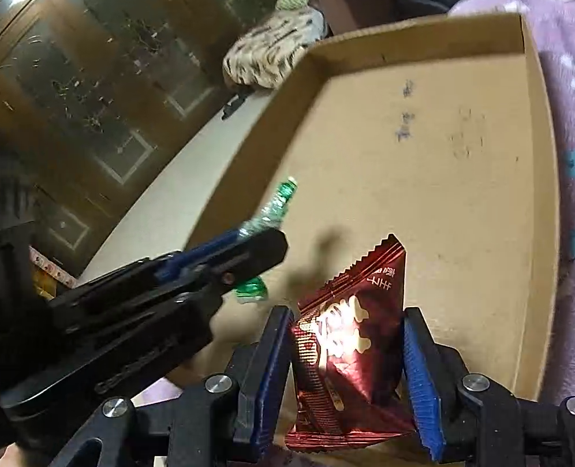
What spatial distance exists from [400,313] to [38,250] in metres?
3.24

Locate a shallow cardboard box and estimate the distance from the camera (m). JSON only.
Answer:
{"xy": [545, 197], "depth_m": 0.128}

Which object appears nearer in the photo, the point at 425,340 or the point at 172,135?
the point at 425,340

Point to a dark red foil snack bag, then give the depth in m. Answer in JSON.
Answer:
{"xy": [351, 347], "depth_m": 0.101}

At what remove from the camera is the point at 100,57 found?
2.23 metres

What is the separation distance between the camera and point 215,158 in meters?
2.34

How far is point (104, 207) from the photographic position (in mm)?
2703

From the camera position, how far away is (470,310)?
0.464 feet

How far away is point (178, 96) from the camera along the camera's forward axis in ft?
8.84

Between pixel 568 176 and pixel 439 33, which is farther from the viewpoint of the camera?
pixel 439 33

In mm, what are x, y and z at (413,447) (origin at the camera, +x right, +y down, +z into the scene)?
(48, 88, 119)

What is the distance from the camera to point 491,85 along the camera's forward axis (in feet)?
0.68

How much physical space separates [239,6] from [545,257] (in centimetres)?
325.5

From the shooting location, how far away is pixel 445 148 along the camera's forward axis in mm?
198

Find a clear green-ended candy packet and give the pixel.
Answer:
(269, 212)

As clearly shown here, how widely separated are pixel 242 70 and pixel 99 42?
3.986ft

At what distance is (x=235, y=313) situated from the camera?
22.2 cm

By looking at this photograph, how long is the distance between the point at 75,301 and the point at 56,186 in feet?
9.55

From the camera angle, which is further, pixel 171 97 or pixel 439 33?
pixel 171 97

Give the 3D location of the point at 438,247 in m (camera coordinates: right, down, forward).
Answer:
(0.076, 0.007, 0.167)
